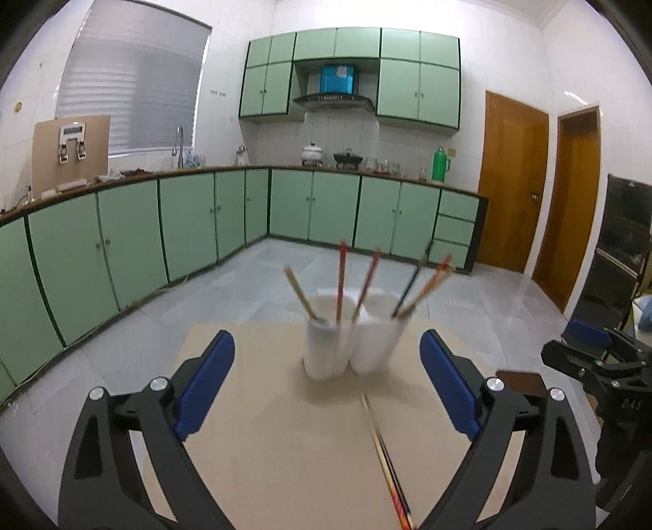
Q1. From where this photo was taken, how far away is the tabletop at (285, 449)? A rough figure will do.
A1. 24 cm

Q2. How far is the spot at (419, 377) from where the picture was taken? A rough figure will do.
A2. 37 cm

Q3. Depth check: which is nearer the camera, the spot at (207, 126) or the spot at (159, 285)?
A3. The spot at (159, 285)

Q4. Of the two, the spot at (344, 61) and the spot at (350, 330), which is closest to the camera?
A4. The spot at (350, 330)

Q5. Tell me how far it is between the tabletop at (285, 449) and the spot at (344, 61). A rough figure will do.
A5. 283 cm

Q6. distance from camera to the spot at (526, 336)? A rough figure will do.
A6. 126 cm

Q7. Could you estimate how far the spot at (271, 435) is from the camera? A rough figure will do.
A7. 26 cm

